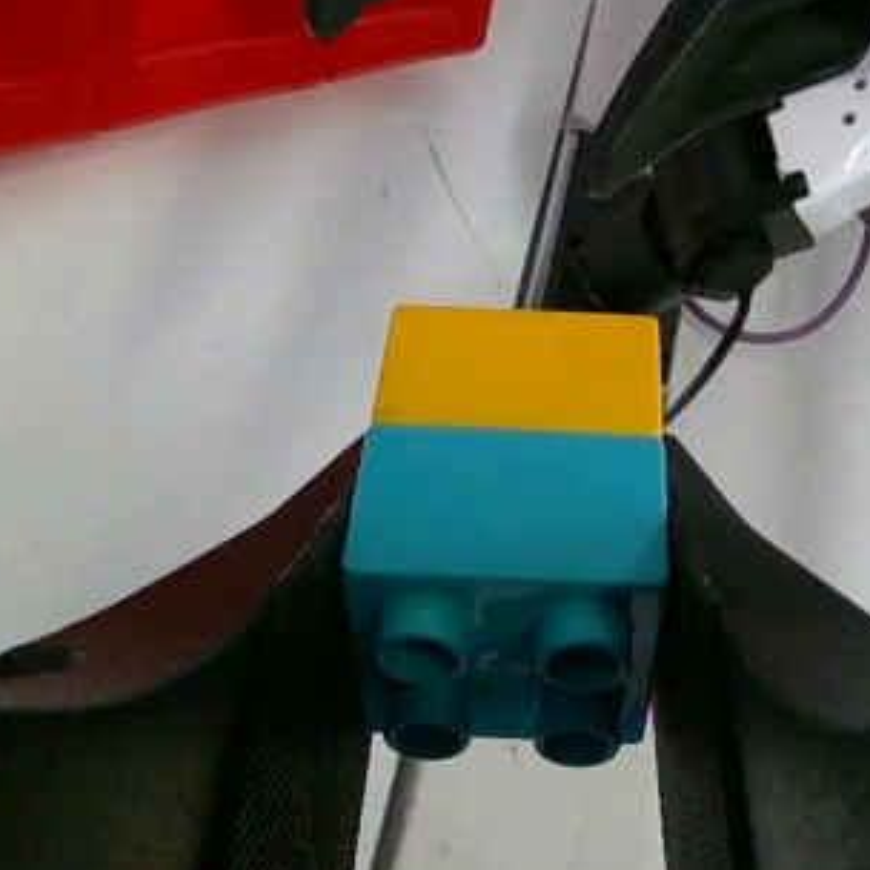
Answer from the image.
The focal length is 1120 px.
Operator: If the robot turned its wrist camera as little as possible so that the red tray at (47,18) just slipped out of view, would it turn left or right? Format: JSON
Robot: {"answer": "right"}
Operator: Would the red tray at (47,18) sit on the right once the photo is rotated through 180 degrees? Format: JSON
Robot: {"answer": "yes"}
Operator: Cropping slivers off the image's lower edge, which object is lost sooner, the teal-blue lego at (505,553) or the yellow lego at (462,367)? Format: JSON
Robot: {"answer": "the teal-blue lego"}
